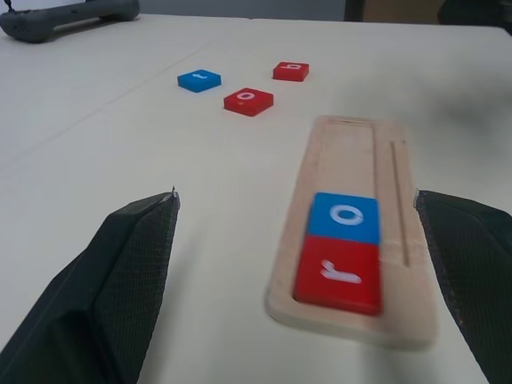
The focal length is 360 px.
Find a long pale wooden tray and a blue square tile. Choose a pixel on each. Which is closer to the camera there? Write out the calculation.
Long pale wooden tray: pixel (355, 157), depth ≈ 21.5 cm
Blue square tile: pixel (342, 216), depth ≈ 16.0 cm
Comparison: 16.0 < 21.5
Answer: blue square tile
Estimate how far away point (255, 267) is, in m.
0.150
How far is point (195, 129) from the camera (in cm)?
26.1
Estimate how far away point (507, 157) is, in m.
0.221
